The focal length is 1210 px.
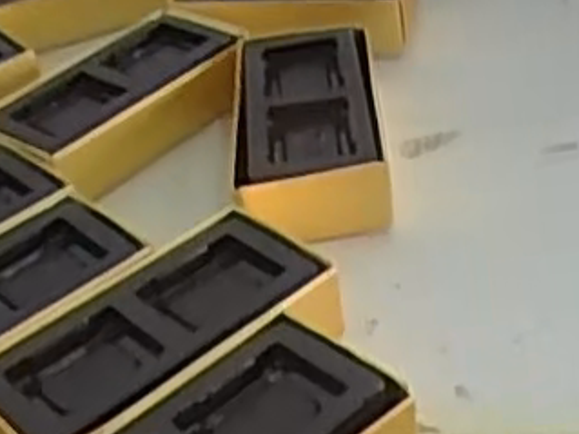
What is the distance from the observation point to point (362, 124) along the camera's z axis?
48.5cm

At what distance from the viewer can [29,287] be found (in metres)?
0.428

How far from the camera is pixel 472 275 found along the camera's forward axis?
43.7 cm

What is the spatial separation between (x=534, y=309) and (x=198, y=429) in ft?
0.437

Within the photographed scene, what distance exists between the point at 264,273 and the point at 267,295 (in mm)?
11

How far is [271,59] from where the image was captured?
0.529 metres

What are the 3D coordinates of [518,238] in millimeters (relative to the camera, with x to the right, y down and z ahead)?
(85, 8, 450)

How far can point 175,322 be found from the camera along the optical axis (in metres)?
0.401

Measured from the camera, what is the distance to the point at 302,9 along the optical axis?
543 millimetres

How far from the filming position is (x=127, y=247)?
1.388 feet

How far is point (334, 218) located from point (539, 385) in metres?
0.104

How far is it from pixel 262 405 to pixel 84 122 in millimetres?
198

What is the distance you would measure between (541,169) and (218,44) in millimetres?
157

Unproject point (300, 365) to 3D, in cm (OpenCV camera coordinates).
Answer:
(0.3, 4.5, 36.7)

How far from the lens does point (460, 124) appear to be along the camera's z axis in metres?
0.524

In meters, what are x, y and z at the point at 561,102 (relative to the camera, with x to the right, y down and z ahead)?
(0.119, -0.050, 0.522)

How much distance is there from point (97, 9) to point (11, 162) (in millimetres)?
166

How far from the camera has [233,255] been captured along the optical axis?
421 mm
